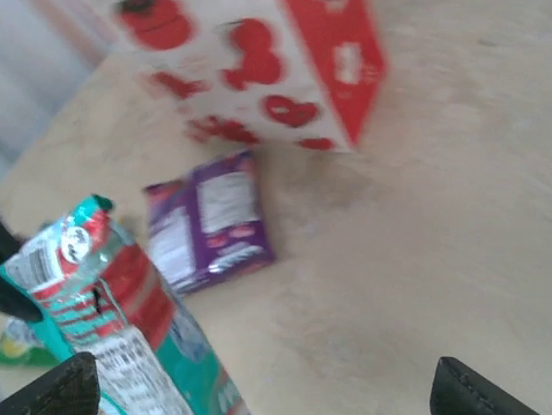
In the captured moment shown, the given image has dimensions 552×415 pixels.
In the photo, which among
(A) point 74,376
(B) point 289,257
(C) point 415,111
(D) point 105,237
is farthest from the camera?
(C) point 415,111

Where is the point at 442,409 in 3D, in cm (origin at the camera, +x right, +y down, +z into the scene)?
(3.2, 3.9, 8.8)

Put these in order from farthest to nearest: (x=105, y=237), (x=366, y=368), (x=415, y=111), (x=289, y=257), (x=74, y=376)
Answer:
1. (x=415, y=111)
2. (x=289, y=257)
3. (x=366, y=368)
4. (x=105, y=237)
5. (x=74, y=376)

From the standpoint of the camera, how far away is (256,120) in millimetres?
411

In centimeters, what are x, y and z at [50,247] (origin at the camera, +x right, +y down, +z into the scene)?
(-7.5, 1.3, 14.8)

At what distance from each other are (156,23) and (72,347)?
24.5 centimetres

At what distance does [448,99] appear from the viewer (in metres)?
0.410

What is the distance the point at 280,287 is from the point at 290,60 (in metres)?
0.181

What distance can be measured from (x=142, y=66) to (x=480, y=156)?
0.287 metres

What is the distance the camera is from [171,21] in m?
0.325

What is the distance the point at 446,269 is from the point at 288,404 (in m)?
0.150

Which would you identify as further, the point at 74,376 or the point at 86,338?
the point at 86,338

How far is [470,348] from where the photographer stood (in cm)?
29.5

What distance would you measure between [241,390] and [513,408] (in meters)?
0.302

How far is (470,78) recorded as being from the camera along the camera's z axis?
1.356ft

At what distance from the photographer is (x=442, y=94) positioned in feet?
1.366

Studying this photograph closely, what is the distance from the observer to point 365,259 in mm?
361

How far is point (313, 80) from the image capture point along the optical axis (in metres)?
0.362

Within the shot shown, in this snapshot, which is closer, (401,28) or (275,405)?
(275,405)

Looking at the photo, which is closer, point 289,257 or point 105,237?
point 105,237

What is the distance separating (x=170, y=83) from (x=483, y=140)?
26.5cm

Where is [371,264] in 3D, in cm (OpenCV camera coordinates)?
(7.4, 4.5, 35.7)

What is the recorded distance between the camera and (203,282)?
0.389 metres
